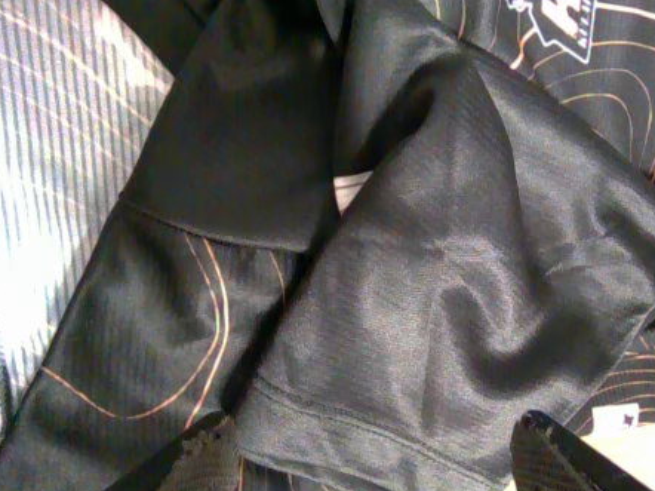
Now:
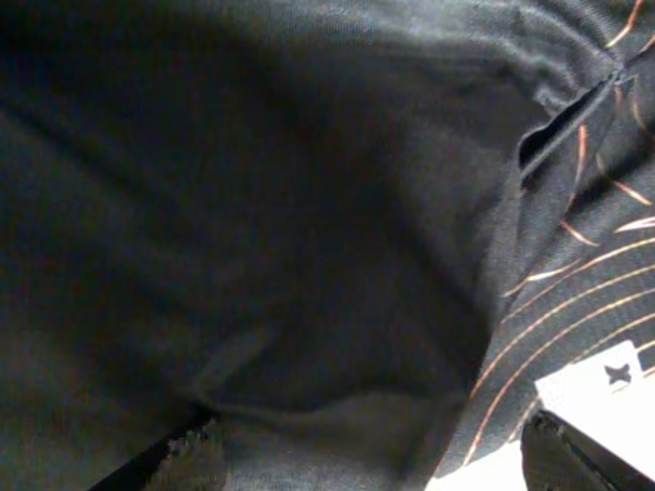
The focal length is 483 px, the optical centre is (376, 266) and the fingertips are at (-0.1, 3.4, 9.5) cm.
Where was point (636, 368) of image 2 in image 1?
[635, 420]
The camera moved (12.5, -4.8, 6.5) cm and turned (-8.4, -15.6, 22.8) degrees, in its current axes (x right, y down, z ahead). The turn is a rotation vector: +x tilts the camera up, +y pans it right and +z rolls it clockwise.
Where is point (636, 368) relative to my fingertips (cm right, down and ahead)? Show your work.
Same point in image 1: (635, 420)
Lens distortion: small
Corrected for the turn = (635, 420) rotated by (8.4, 15.6, -22.8) degrees = (865, 209)
Disparity in x = 865 - 636 = 229 px
Pixels from centre = 865 - 376 = 489 px
Depth = (focal length × move right - pixels from centre × move ahead) / disparity = (483 × 12.5 - 489 × 6.5) / 229 = (6037.5 - 3178.5) / 229 = 2859 / 229 = 12.5 cm
Right of the camera = (x - centre x) × depth / focal length = (636 - 376) × 12.5 / 483 = 6.7 cm
Down from the camera = (y - centre y) × depth / focal length = (368 - 266) × 12.5 / 483 = 2.6 cm
Offset = (right, down, depth) - fingertips = (6.7, 2.6, 12.5) - (-0.1, 3.4, 9.5) = (6.8, -0.8, 3.0) cm
If I closed now, would that point be between the fingertips? no
